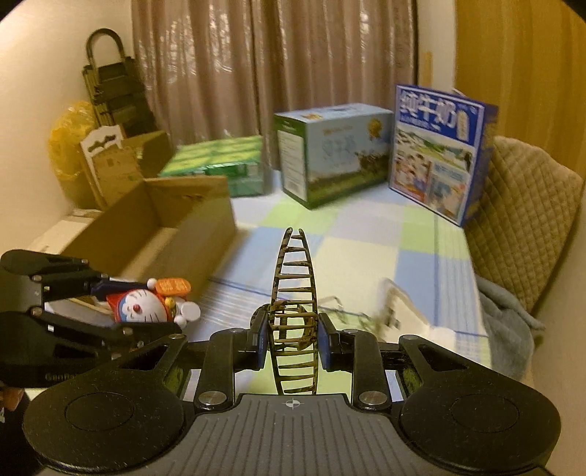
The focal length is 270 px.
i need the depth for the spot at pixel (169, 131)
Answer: 1770 mm
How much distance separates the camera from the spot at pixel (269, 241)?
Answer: 535 mm
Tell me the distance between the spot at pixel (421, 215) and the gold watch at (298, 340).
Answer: No gold watch in view
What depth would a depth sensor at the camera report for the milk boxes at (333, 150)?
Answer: 561 mm
